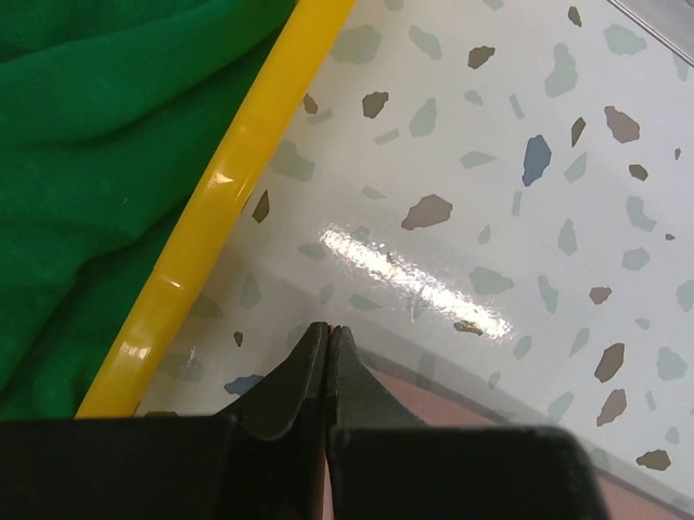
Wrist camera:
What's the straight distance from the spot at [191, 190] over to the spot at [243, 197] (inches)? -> Looks like 1.3 in.
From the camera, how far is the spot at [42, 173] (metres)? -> I'd estimate 0.116 m.
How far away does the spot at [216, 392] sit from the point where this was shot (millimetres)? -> I'd estimate 173 mm.
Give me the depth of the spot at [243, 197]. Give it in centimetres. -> Close to 10.5 cm.
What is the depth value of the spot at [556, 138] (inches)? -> 7.2 in, roughly.
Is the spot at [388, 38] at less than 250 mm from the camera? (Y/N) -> Y
